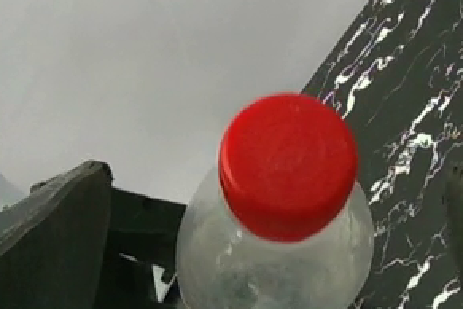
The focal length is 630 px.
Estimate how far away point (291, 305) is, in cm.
18.6
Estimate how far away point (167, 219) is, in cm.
26.6
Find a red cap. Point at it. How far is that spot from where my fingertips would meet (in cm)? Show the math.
Where the fingertips would meet: pixel (280, 179), depth ≈ 14.9 cm
Red cap: pixel (287, 155), depth ≈ 14.2 cm
Ahead = object depth - fingertip depth = 14.2 - 14.9 = -0.7 cm
Right of the fingertips ≈ 0.2 cm
Down from the fingertips ≈ -0.6 cm
Distance = √(ahead² + right² + down²) = √((-0.7)² + 0.2² + (-0.6)²) = 0.9 cm
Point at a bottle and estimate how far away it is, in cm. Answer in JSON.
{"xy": [241, 282], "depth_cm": 18.3}
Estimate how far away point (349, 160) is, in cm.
14.3
